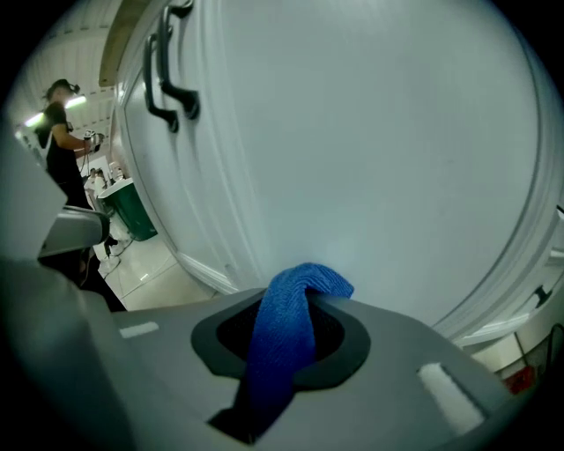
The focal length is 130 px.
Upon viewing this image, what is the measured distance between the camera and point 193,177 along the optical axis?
106 millimetres

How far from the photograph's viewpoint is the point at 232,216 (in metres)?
0.11

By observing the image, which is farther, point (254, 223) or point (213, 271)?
point (213, 271)

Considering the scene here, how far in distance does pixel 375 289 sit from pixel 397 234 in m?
0.05

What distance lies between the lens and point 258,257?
4.94 inches

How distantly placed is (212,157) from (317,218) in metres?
0.09

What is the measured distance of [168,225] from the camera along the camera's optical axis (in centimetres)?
22.0

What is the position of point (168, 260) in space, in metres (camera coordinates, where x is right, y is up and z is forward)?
(-0.684, -0.221, 0.624)

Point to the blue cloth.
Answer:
[285, 335]

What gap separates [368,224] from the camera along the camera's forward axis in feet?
0.22

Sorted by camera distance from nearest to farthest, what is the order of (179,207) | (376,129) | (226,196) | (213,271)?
(376,129) → (226,196) → (179,207) → (213,271)

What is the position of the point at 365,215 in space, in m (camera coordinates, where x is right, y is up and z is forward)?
(0.044, 0.004, 0.065)

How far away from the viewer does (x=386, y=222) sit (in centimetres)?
6.2

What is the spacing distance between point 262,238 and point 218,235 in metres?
0.06

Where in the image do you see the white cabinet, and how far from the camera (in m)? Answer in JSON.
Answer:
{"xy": [371, 149], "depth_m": 0.048}

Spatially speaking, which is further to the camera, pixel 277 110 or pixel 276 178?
pixel 276 178

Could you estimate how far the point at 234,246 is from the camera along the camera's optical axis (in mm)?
132

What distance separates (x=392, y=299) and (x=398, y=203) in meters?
0.09

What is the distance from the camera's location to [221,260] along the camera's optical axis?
16.7 centimetres
